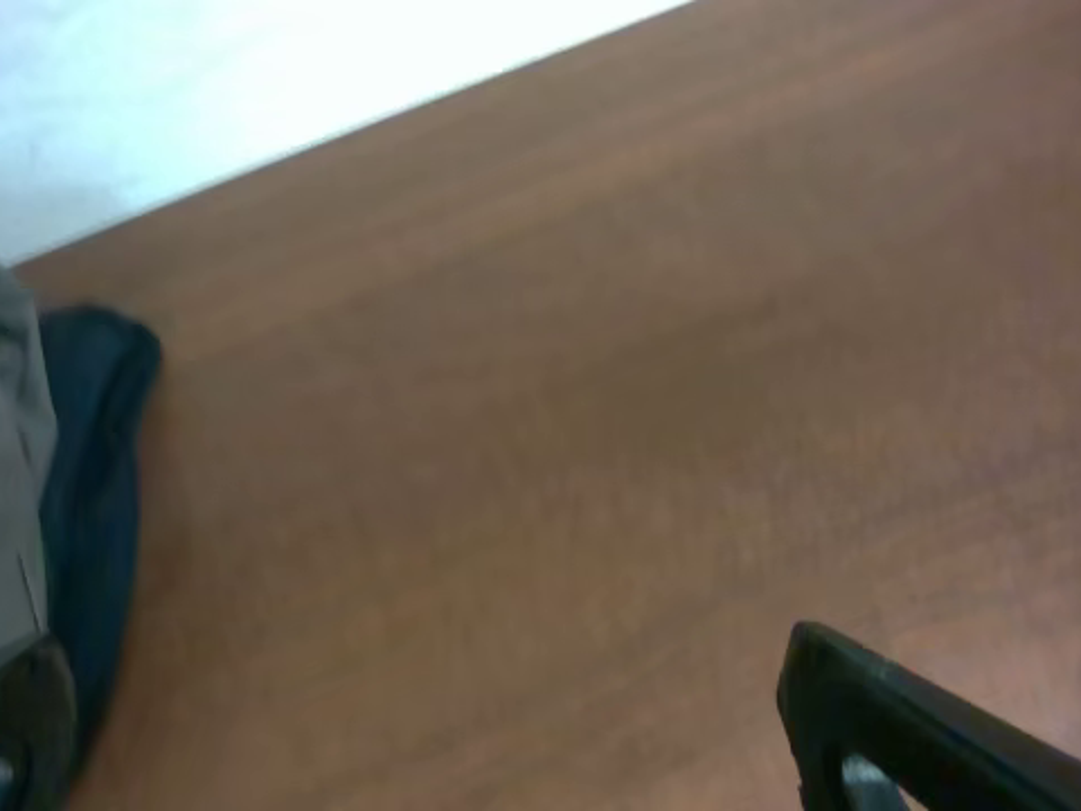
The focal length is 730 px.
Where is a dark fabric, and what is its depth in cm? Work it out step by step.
Position in the image: (102, 350)
Edge pixels: (100, 309), (100, 722)
Size in pixels = 722 − 309 = 413 px
Real size ≈ 20.1 cm
Depth = focal length × real size / size in pixels = 730 × 20.1 / 413 = 35.5 cm
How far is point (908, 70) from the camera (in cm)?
42.2
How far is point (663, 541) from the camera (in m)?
0.294
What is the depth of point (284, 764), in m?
0.274
